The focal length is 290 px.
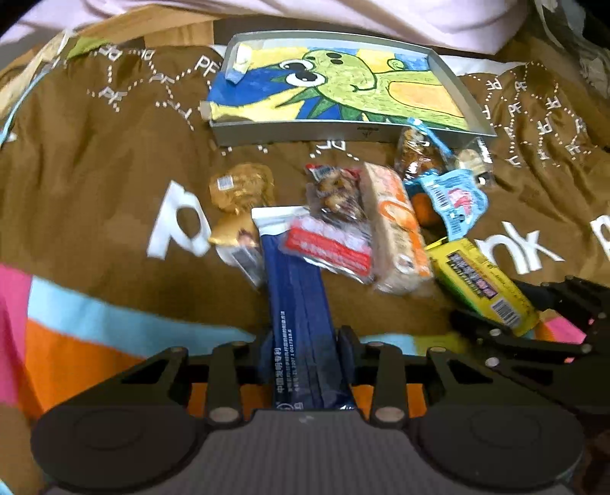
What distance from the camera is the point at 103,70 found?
20.7 cm

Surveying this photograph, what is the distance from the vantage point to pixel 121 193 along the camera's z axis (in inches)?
6.77

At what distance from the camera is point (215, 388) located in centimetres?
6.9

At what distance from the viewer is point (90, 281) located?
0.440 feet

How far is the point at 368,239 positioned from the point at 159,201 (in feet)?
0.513

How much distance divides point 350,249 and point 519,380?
136 mm

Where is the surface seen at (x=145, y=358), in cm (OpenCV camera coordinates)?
(-9.2, 5.3, 13.5)

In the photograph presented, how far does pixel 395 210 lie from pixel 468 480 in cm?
20.0

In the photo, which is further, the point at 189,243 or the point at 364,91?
the point at 364,91

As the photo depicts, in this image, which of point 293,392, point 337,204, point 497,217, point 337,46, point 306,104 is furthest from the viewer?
point 337,46

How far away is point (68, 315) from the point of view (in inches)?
4.64

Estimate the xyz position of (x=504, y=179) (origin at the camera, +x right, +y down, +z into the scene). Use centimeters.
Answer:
(24.5, -10.6, 27.8)

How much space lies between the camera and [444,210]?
0.226 m

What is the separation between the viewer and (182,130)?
0.242 meters

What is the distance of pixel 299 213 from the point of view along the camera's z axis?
0.667 feet

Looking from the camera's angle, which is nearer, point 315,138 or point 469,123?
point 315,138

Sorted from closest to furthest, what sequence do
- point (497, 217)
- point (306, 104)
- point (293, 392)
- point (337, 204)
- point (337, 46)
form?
1. point (293, 392)
2. point (337, 204)
3. point (497, 217)
4. point (306, 104)
5. point (337, 46)

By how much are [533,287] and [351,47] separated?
1.492 feet

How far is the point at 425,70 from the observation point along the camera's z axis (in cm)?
37.8

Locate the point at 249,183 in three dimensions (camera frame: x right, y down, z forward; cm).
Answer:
(-5.2, -7.2, 24.3)

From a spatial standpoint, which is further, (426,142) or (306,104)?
(306,104)

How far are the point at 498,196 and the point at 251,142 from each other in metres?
0.296

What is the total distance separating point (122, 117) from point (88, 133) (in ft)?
0.141
